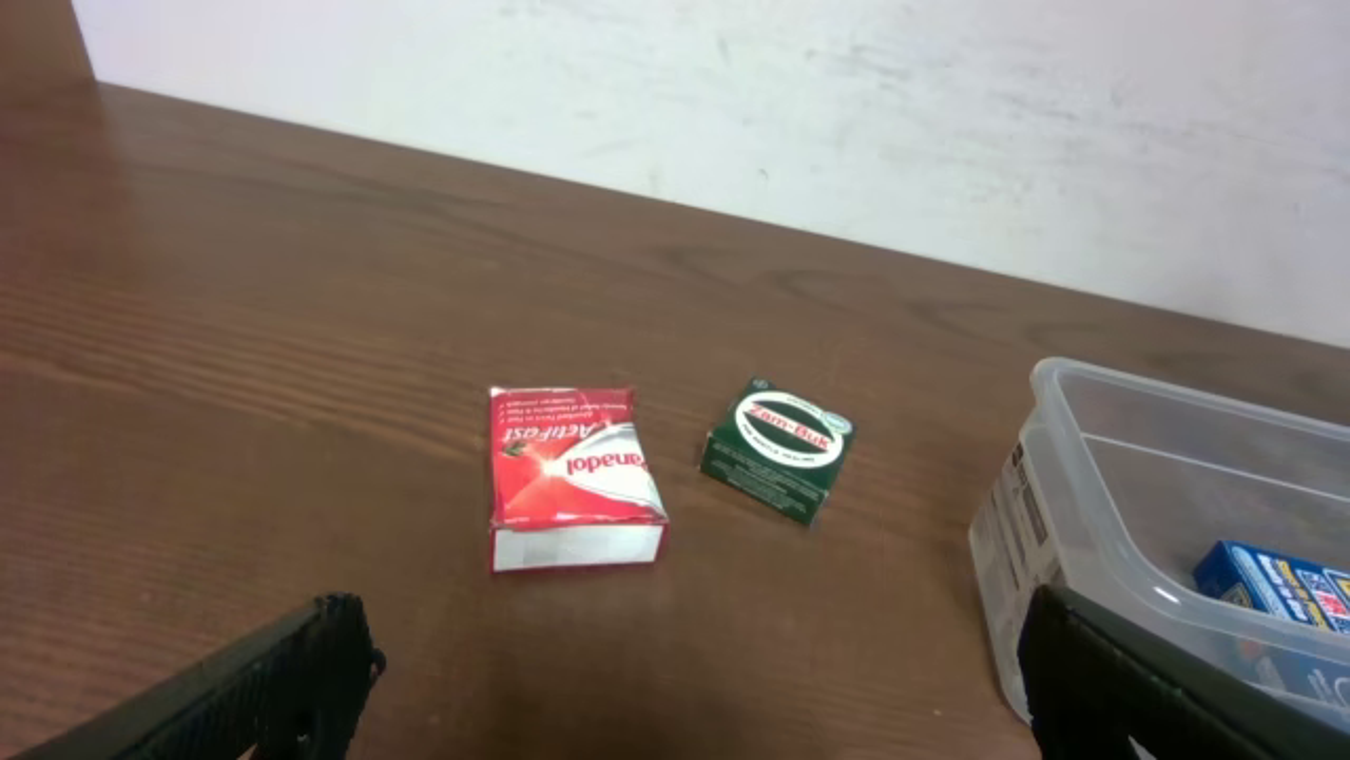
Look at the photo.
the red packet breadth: 2.5 inches.
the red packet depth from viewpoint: 10.5 inches.
